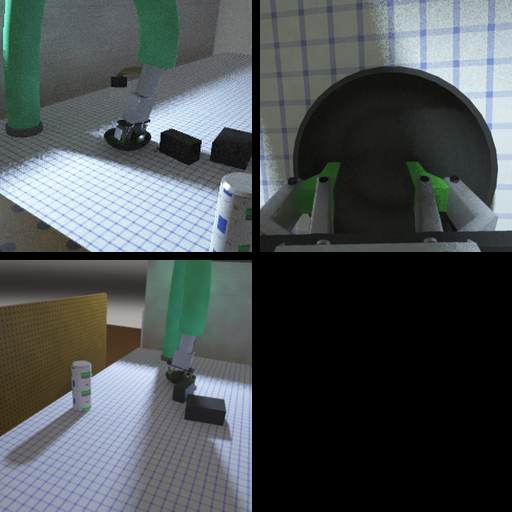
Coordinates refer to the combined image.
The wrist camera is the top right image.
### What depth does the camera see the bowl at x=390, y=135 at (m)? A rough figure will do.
Its depth is about 0.13 m.

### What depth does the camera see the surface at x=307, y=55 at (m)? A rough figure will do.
Its depth is about 0.13 m.

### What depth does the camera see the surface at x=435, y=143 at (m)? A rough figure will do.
Its depth is about 0.13 m.

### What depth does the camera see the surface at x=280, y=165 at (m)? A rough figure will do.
Its depth is about 0.14 m.

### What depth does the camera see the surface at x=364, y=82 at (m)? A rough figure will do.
Its depth is about 0.11 m.

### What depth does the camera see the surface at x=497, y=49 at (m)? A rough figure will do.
Its depth is about 0.12 m.

